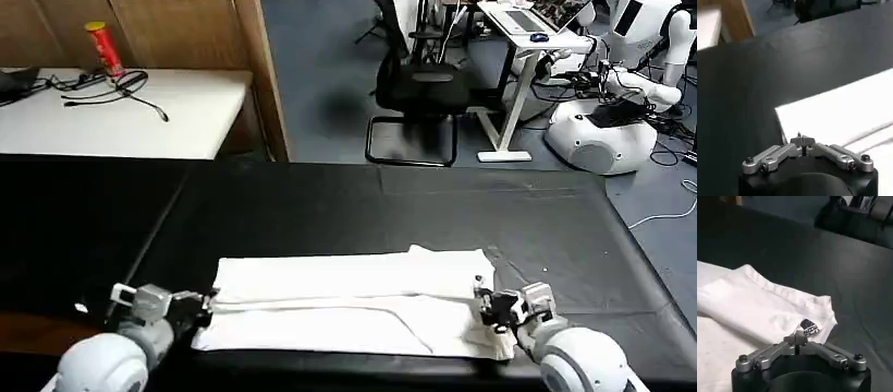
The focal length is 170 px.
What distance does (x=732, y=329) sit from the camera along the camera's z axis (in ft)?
0.79

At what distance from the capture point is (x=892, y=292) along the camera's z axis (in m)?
0.37

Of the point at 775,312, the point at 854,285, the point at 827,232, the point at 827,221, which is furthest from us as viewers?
the point at 827,221

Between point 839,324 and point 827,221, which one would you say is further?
point 827,221

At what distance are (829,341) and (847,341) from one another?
0.03m

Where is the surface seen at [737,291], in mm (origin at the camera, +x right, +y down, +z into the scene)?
(-94, -4, 279)

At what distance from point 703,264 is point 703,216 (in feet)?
0.83

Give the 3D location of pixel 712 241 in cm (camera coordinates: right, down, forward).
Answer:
(-19.5, -12.4, 40.2)

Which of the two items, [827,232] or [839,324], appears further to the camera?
[827,232]

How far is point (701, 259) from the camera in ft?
1.14

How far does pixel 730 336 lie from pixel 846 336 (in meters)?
0.17

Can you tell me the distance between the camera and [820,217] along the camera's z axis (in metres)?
1.59

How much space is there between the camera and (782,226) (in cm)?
52.4

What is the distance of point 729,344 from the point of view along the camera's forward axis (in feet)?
0.74

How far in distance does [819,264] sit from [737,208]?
376 millimetres

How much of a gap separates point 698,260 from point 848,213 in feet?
4.18

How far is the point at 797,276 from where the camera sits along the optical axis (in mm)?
357

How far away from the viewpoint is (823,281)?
0.36 metres

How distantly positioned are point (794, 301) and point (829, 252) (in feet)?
0.71

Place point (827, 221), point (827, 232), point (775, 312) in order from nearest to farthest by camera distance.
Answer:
point (775, 312) < point (827, 232) < point (827, 221)

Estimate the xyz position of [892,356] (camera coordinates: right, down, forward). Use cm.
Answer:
(14.1, 9.0, 25.3)

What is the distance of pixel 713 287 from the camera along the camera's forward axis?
10.65 inches
